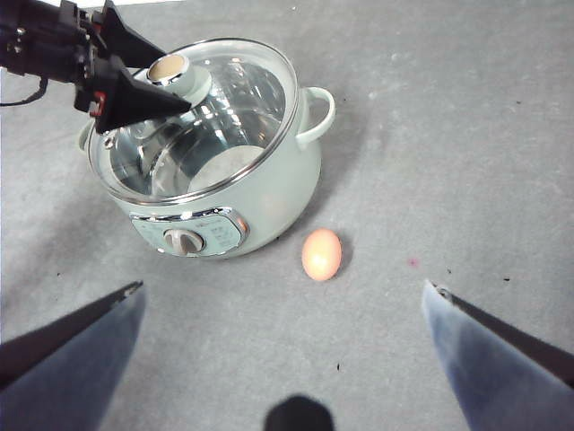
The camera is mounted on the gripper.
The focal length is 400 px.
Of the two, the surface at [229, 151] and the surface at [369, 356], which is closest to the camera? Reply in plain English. The surface at [369, 356] is nearer.
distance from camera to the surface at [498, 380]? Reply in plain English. Looks like 9.7 centimetres.
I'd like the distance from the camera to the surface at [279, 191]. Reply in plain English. The camera is 41.6 centimetres from the surface at [279, 191].
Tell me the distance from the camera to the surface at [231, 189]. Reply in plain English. 37.7 centimetres or so.
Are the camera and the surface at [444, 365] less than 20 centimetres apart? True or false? true
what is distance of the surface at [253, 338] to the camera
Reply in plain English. Approximately 42.8 centimetres.
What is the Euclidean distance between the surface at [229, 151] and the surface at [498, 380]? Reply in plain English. About 50.2 centimetres.
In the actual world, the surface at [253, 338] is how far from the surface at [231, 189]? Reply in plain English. 16.3 centimetres
